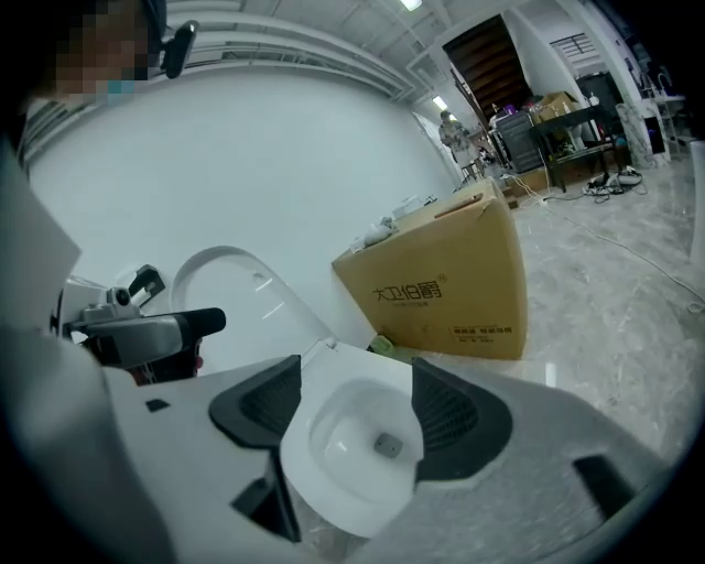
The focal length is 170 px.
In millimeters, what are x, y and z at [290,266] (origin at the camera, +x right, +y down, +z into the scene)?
(-327, -51, 813)

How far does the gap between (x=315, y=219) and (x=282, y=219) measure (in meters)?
0.197

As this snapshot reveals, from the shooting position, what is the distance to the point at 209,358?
0.383m

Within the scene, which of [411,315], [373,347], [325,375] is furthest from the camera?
[373,347]

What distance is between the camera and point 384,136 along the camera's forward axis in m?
1.649

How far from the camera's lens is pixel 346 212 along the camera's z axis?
3.573ft

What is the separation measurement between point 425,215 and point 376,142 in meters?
1.426

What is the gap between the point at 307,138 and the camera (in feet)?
3.245

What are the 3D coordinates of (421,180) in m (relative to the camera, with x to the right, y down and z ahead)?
(0.902, -1.295, 1.970)

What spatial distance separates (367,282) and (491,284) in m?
0.530

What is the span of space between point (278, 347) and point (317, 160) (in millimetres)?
1167

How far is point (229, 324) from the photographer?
1.450 feet

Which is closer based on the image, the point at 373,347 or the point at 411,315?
the point at 411,315

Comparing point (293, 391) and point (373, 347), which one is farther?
point (373, 347)

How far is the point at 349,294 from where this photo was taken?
100.3 centimetres

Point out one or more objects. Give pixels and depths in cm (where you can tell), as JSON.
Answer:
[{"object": "raised seat", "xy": [238, 292], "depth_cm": 48.7}, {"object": "bowl", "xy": [354, 441]}]

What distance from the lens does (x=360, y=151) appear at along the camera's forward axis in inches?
51.53

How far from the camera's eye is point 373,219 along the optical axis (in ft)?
4.069
